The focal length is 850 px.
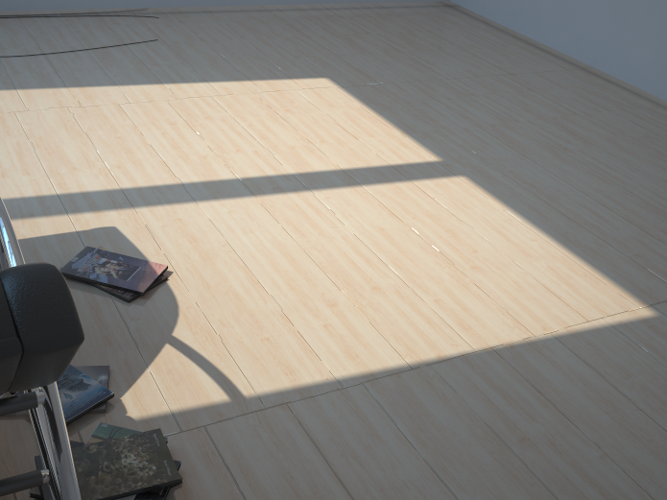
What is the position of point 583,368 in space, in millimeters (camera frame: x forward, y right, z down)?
(2761, 809, 382)

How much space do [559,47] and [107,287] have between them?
4161 millimetres

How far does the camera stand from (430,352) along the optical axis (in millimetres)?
2748

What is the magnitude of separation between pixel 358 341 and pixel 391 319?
18 centimetres

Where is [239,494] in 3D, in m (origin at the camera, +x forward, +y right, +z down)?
(2.15, -0.23, 0.61)

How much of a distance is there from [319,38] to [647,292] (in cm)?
322

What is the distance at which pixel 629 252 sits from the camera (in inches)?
137

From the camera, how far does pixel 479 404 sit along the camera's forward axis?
2.55 meters

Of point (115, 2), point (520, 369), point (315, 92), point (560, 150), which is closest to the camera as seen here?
point (520, 369)

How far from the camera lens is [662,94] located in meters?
5.22

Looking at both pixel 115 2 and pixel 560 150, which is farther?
pixel 115 2

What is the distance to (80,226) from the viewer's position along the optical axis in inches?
126

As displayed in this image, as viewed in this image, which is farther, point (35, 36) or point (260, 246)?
point (35, 36)

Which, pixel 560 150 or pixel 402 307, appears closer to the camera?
pixel 402 307

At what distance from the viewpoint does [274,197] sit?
3589mm

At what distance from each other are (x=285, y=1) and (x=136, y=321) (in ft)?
13.4

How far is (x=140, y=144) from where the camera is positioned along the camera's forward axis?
3907mm

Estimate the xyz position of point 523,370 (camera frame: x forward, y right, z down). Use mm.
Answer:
(2716, 605, 385)

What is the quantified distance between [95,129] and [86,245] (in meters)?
1.09

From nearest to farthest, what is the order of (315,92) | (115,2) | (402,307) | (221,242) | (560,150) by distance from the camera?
1. (402,307)
2. (221,242)
3. (560,150)
4. (315,92)
5. (115,2)

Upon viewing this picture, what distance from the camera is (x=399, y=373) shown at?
2.64 m

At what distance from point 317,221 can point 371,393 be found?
1069mm

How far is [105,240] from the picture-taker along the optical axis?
3140 millimetres
